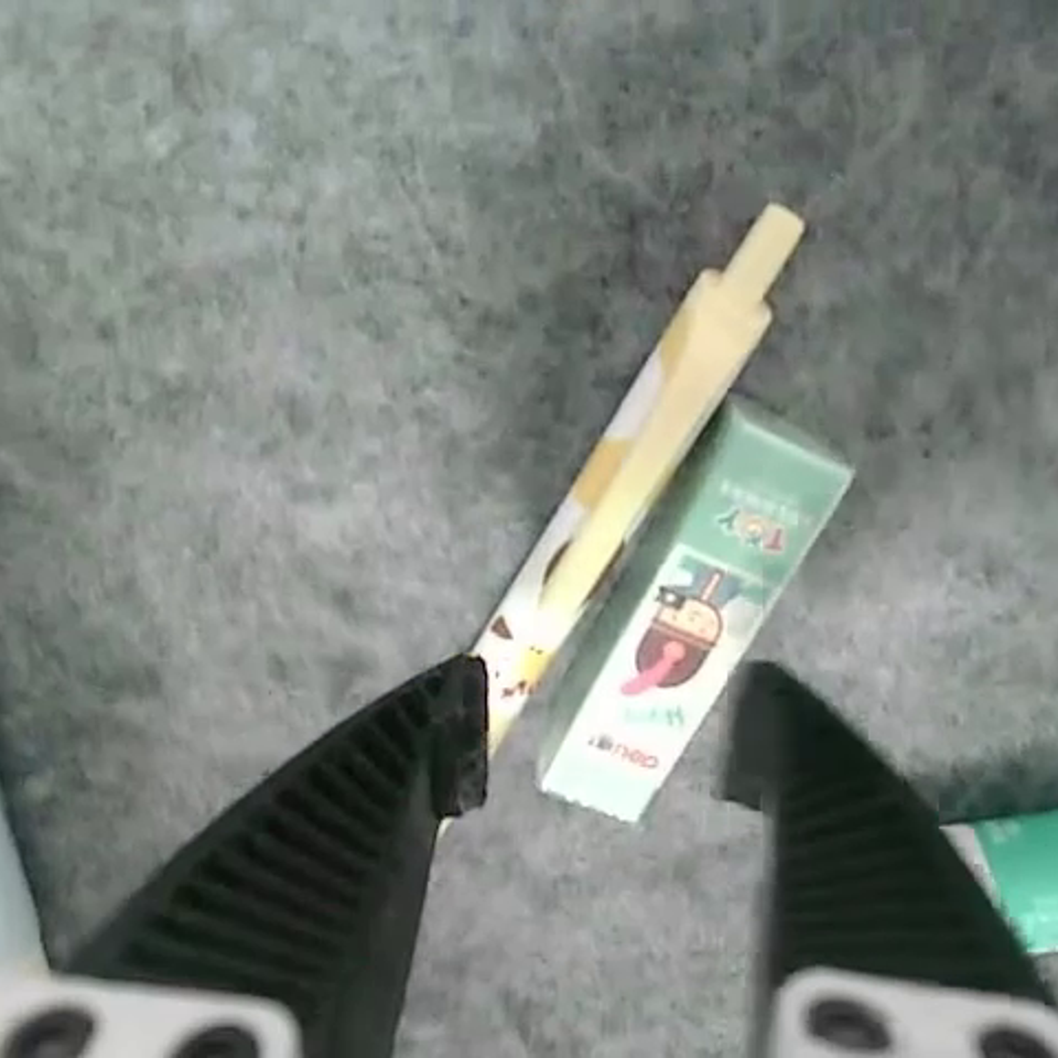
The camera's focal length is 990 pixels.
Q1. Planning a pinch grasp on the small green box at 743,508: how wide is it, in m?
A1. 0.020 m

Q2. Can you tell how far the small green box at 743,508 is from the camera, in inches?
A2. 4.8 in

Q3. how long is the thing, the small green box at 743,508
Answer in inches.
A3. 2.3 in

